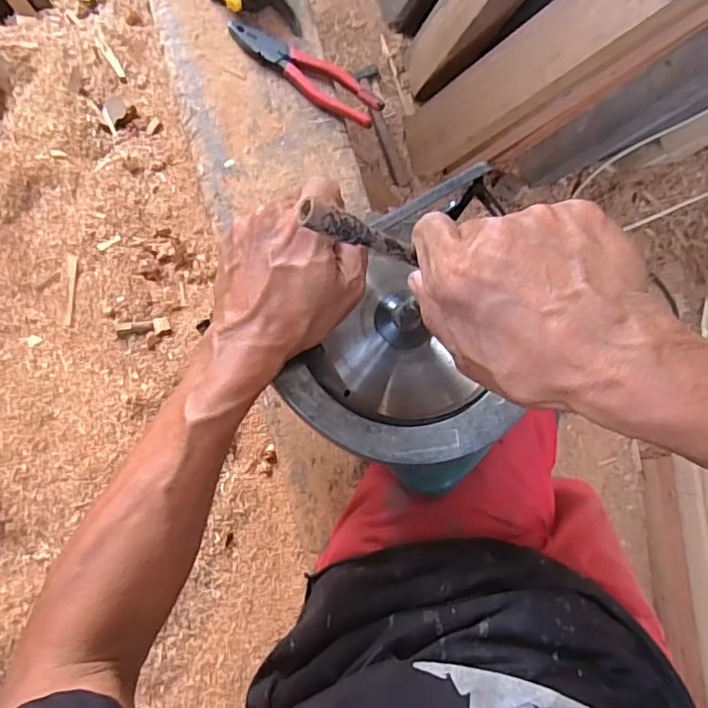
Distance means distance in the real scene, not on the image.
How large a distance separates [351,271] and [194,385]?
123 millimetres

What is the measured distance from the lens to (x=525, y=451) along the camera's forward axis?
548 mm

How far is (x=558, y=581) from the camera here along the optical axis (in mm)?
470

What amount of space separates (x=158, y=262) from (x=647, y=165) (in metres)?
1.14

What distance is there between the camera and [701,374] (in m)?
0.26

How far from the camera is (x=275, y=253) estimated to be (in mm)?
356

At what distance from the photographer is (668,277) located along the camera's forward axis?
137.1 centimetres

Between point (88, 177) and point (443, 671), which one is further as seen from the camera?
point (88, 177)

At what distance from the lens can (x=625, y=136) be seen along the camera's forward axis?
48.15 inches

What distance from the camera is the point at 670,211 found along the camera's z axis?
137.6cm

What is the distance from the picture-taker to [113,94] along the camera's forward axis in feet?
3.31

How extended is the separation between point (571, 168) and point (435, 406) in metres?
1.06

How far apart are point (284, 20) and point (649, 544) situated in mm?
1224

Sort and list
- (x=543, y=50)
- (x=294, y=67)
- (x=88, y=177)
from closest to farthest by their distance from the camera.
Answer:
(x=294, y=67) < (x=88, y=177) < (x=543, y=50)

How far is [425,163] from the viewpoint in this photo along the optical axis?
1.31m

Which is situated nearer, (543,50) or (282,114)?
(282,114)

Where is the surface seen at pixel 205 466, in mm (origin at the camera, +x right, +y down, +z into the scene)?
(-93, 71, 347)

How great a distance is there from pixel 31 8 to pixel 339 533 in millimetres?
1144

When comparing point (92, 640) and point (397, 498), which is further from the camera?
point (397, 498)

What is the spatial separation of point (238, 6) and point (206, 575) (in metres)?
0.69

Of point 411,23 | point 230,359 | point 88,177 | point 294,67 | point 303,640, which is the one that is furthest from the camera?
point 411,23

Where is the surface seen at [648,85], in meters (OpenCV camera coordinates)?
(0.537, -0.490, 1.103)

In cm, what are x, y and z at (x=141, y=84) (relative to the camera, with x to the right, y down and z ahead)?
(-38.9, -48.8, 103.8)
